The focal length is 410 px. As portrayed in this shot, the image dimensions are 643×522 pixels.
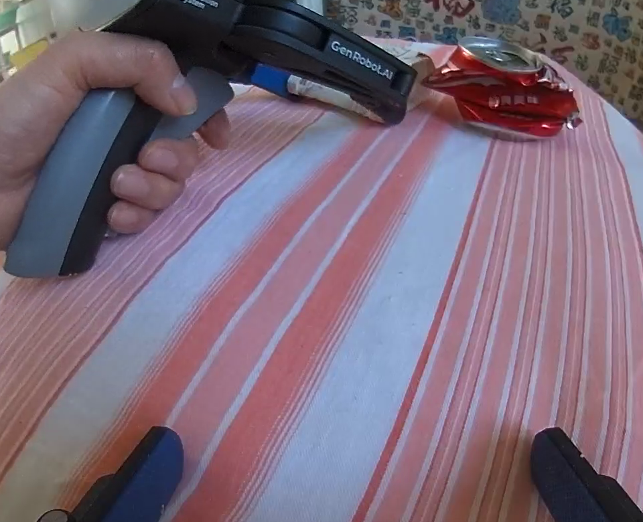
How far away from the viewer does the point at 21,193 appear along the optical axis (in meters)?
0.131

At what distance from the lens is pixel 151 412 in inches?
4.56

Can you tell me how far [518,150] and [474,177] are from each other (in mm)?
48

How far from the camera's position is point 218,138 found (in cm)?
19.1

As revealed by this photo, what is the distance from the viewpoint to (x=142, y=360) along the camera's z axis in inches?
5.14

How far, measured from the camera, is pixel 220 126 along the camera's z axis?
18.6 centimetres

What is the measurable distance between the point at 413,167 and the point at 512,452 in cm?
14.9

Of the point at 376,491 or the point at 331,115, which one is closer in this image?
the point at 376,491

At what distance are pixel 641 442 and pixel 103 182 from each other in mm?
216

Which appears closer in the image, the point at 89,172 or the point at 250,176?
the point at 89,172

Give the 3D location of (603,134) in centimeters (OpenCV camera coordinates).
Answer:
(19.3, -9.6, 23.0)

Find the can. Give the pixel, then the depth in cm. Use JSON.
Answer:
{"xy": [506, 87], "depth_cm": 20.9}

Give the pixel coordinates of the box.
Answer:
[321, 90]

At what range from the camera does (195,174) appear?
217 mm

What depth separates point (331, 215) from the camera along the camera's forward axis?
179mm

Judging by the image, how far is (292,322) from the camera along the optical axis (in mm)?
139

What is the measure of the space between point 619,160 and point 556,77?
0.214 ft

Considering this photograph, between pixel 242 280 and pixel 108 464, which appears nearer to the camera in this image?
pixel 108 464

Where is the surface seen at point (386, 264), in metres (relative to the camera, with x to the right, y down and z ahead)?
(0.024, 0.001, 0.155)
